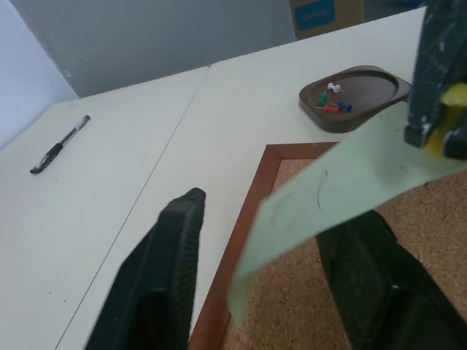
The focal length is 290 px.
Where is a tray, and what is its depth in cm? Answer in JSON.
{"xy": [372, 89], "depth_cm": 27.6}
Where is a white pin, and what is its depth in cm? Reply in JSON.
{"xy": [336, 87], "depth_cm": 29.0}
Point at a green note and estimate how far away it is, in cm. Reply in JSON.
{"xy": [372, 167], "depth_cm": 6.7}
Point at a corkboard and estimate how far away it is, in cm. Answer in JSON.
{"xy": [292, 313], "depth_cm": 14.7}
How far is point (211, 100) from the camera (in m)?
0.398
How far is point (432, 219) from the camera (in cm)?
15.9
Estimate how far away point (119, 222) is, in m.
0.266
